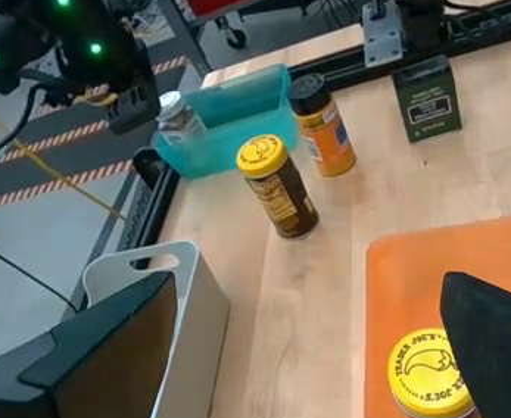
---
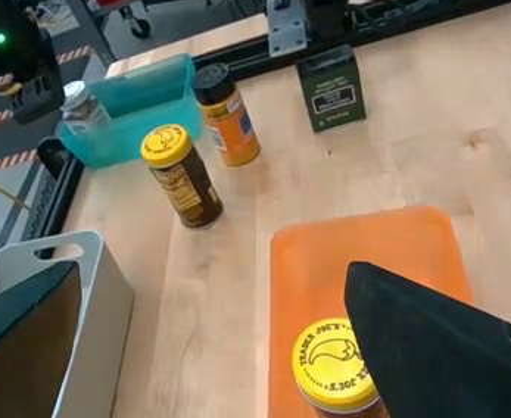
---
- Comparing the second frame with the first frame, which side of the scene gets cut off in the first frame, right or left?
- right
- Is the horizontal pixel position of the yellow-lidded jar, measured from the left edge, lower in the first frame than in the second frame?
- no
